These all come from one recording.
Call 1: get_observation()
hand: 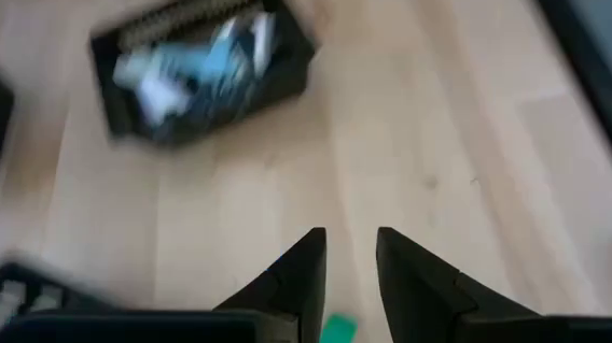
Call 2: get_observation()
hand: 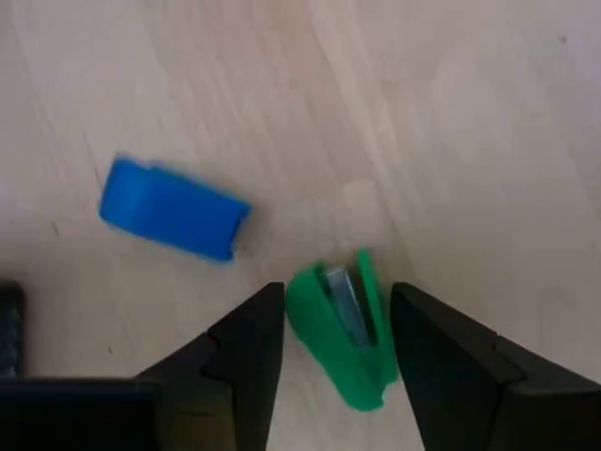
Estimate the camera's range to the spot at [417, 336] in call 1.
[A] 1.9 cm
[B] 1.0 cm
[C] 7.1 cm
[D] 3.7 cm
[C] 7.1 cm
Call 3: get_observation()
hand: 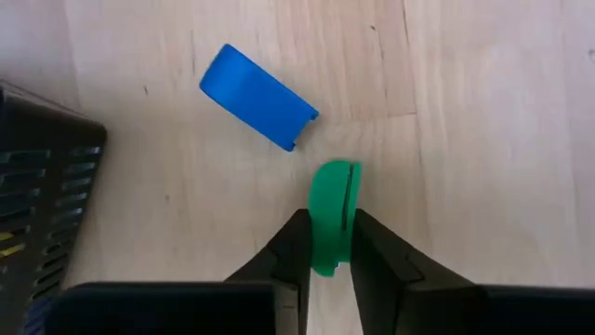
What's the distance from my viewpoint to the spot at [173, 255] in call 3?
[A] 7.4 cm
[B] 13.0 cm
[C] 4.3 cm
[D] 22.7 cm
[B] 13.0 cm
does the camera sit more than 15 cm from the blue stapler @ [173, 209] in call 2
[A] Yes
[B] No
[B] No
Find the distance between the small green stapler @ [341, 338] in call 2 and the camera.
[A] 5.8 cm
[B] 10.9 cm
[B] 10.9 cm
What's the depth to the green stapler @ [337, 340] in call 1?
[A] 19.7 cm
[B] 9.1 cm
[A] 19.7 cm
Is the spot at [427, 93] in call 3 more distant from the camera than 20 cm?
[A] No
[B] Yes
[A] No
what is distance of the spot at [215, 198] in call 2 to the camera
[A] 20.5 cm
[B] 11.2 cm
[B] 11.2 cm
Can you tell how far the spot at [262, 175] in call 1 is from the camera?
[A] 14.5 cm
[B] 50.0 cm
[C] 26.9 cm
[C] 26.9 cm
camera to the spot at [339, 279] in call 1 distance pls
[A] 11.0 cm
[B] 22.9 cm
[B] 22.9 cm
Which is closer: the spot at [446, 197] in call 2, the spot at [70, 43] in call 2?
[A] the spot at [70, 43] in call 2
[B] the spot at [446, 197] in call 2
[B] the spot at [446, 197] in call 2
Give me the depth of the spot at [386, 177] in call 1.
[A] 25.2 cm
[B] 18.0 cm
[A] 25.2 cm
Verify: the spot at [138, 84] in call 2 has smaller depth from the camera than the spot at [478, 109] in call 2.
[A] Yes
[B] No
[B] No
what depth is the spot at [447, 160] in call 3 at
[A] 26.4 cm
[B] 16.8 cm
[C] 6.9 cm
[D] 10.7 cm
[D] 10.7 cm
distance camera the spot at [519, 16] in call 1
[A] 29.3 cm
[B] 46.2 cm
[A] 29.3 cm
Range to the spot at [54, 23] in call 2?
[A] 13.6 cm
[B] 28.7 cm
[A] 13.6 cm
